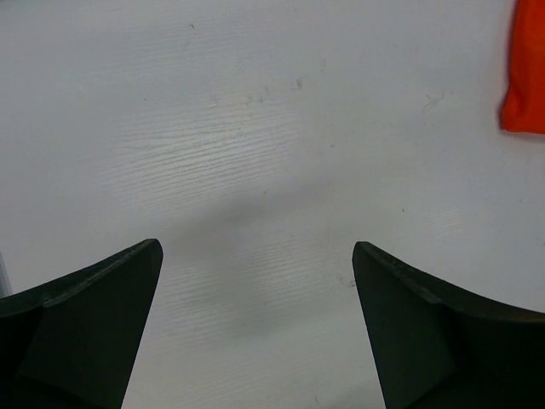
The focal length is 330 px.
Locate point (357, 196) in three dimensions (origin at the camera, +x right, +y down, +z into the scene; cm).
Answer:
(8.2, -1.2, 30.9)

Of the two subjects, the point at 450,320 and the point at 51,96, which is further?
the point at 51,96

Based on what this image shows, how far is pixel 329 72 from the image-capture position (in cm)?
29.7

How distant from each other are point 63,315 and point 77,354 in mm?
14

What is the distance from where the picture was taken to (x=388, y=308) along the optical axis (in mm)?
107

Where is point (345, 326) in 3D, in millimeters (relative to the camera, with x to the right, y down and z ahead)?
(73, 112, 316)

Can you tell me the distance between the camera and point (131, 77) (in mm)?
273

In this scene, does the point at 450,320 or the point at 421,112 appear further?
the point at 421,112

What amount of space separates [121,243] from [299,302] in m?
0.166

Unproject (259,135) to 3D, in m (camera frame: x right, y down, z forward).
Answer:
(-0.008, -0.065, 0.292)

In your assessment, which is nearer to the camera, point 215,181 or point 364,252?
point 364,252

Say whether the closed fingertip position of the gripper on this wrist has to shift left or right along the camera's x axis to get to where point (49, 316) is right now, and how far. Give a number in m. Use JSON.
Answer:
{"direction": "left", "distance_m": 0.045}

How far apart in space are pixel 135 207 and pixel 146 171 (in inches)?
1.25

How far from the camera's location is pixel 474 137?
0.322 meters

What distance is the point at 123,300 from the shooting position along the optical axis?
11.3 centimetres

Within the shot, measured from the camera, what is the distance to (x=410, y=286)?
0.300 feet

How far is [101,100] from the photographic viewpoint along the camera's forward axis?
0.271 meters

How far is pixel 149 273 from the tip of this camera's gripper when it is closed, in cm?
4.7

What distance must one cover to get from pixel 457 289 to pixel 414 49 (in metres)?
0.288

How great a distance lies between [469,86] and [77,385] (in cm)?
37.5

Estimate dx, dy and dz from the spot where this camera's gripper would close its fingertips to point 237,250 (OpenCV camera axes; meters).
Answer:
(-0.023, 0.019, 0.146)

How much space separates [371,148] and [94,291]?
27.0 centimetres

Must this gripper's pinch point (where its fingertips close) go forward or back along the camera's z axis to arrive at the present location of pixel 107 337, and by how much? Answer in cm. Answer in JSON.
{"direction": "back", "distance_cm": 4.7}

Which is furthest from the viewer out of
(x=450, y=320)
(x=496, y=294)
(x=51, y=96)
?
(x=496, y=294)

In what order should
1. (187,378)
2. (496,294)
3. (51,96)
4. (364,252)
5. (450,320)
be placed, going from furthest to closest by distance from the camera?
(496,294) > (187,378) > (51,96) > (364,252) > (450,320)

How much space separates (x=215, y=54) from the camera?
0.924 ft

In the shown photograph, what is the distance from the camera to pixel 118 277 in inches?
4.32
